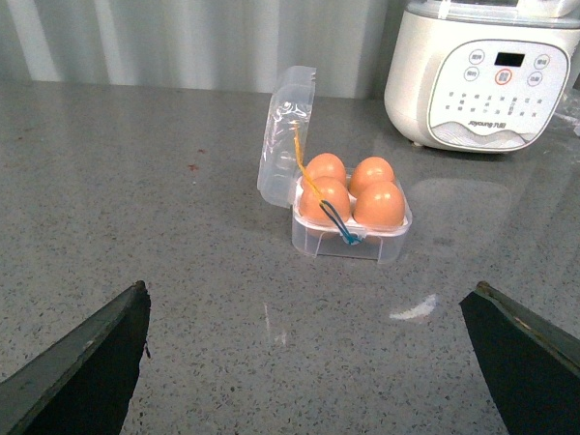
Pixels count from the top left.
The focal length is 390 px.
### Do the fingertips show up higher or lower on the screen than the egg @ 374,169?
lower

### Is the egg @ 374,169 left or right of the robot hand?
right

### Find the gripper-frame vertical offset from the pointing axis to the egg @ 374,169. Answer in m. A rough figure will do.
down 0.07 m

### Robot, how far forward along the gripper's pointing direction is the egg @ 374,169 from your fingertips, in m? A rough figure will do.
approx. 0.24 m

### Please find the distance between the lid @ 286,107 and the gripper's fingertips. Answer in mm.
approx. 239 mm

